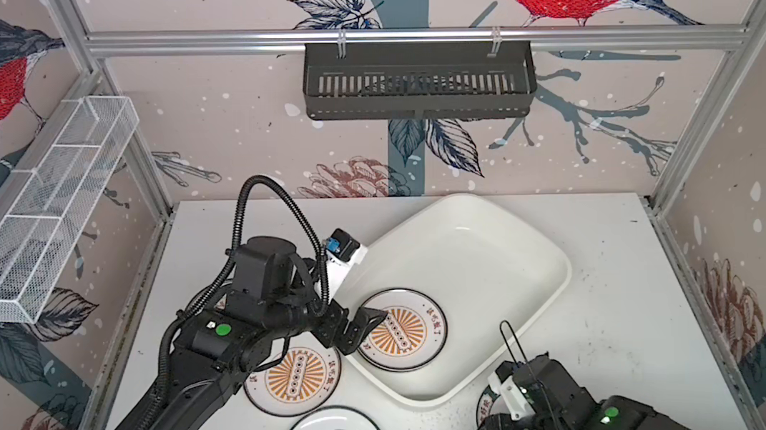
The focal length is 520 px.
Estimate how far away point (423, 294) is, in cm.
103.6
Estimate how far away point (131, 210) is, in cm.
115.1
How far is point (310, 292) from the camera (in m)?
0.670
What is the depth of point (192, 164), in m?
1.199
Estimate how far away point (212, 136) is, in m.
1.144
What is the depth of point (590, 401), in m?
0.661
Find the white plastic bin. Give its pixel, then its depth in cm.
(493, 274), 106.9 cm
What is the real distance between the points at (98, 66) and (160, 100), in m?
0.131
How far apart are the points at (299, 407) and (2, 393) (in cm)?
44.5
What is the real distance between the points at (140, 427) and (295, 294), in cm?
24.2
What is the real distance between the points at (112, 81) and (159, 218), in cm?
36.3
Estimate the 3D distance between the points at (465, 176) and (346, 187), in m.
0.285
